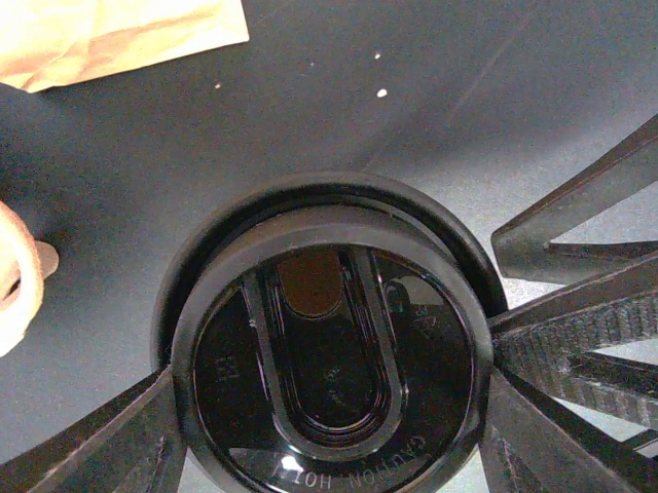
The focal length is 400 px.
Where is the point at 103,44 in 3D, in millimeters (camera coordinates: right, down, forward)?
(-92, -83, 161)

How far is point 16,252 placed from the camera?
0.16 metres

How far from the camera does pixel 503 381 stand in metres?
0.08

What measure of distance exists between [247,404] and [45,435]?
0.667 ft

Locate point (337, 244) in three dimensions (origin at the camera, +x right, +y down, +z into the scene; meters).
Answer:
(0.002, -0.001, 0.081)

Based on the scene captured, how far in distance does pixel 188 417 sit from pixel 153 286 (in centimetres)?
13.8

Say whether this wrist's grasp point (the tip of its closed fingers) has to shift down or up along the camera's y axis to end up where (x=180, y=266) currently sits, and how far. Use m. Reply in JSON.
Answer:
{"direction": "up", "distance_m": 0.029}

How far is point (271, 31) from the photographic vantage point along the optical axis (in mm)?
191

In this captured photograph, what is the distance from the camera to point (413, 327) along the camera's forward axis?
0.286ft

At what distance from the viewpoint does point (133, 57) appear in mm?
181

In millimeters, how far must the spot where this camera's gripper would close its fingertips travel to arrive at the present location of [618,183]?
88

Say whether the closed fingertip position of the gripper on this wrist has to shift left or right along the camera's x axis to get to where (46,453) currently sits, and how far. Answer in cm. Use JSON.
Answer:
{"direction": "left", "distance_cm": 4.0}

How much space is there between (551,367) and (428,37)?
0.544 ft

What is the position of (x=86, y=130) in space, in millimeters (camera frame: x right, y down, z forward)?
(-121, -59, 198)

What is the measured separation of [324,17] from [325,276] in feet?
0.51

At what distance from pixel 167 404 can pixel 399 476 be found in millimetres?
53

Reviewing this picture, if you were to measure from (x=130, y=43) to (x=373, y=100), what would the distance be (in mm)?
110

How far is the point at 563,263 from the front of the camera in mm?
119

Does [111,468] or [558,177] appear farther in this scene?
[558,177]

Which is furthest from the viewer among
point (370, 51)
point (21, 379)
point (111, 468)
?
point (21, 379)

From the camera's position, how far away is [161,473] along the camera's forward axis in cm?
8.0

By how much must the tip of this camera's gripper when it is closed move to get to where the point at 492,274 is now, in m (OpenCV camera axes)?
(0.039, -0.027, 0.003)

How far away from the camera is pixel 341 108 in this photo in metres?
0.20

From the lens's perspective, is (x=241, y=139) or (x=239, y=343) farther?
(x=241, y=139)

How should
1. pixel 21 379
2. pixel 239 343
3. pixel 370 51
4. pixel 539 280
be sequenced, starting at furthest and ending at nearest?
1. pixel 21 379
2. pixel 370 51
3. pixel 539 280
4. pixel 239 343

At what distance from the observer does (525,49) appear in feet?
0.63

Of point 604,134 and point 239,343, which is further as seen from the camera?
point 604,134
